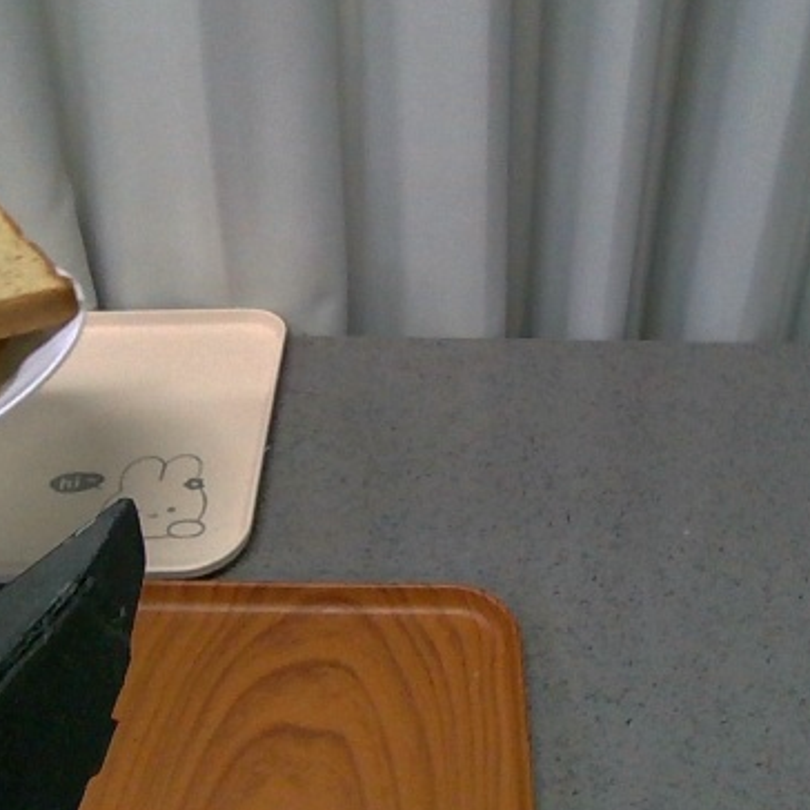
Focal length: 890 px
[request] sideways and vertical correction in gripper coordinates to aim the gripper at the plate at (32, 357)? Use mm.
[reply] left: 177, down: 137
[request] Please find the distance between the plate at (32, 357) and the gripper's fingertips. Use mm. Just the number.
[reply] 335
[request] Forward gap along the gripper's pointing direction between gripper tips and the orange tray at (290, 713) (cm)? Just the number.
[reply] 17.9
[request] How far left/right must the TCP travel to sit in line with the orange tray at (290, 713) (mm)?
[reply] left: 65
